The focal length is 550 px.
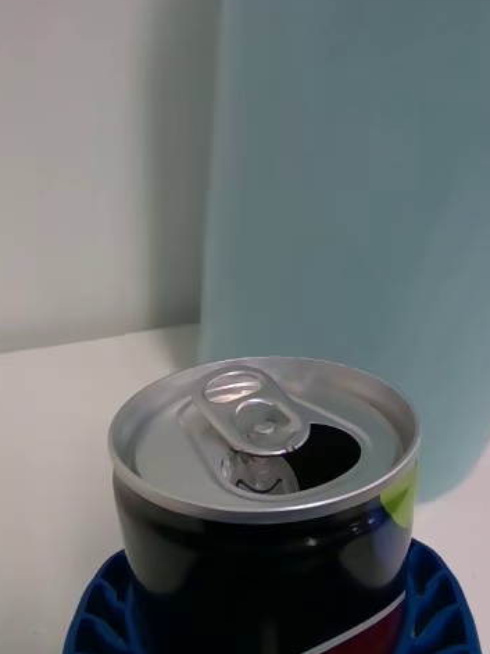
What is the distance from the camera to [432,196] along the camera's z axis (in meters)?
0.147

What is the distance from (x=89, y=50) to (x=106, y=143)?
0.036 meters

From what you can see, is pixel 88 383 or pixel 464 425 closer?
pixel 464 425

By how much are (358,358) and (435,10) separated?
0.098 m

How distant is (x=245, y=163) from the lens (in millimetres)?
177

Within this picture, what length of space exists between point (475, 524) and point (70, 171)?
0.758ft

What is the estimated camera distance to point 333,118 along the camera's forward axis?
0.483 feet

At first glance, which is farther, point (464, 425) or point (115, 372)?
point (115, 372)

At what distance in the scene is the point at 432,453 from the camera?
0.675 ft

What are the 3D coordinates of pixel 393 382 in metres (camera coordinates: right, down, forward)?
(0.050, 0.019, 0.181)

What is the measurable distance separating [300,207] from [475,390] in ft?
0.297

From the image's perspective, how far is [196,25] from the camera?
233 mm

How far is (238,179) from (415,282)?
0.220ft

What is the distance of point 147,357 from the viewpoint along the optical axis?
290mm

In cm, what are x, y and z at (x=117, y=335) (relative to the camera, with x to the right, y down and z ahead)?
(-7.0, 0.5, 30.6)

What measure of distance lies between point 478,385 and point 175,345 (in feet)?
0.546

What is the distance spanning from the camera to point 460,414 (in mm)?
195

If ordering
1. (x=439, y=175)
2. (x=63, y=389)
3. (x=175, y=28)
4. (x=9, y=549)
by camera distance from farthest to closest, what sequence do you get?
(x=63, y=389), (x=175, y=28), (x=9, y=549), (x=439, y=175)

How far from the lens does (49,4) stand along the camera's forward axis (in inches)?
8.35

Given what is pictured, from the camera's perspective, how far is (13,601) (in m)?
0.175

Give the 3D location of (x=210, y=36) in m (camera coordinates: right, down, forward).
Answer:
(-0.014, -0.120, 0.237)

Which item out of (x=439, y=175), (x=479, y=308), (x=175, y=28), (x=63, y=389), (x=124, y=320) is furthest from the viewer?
(x=124, y=320)

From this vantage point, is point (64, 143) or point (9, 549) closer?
point (9, 549)
